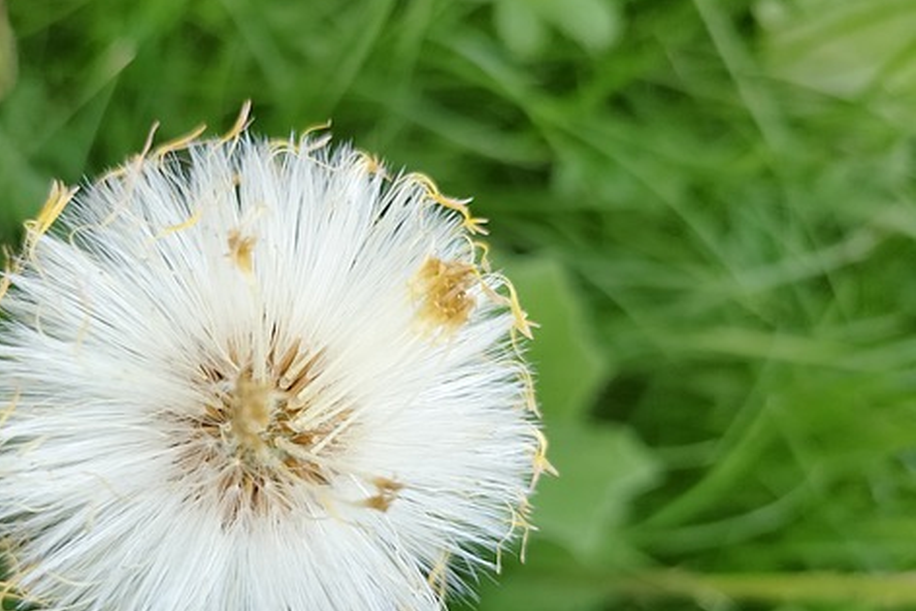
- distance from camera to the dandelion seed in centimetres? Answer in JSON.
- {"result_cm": 13.3}
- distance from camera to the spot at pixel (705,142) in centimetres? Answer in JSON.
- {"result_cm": 19.0}
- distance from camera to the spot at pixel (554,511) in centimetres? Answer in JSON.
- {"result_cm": 16.9}
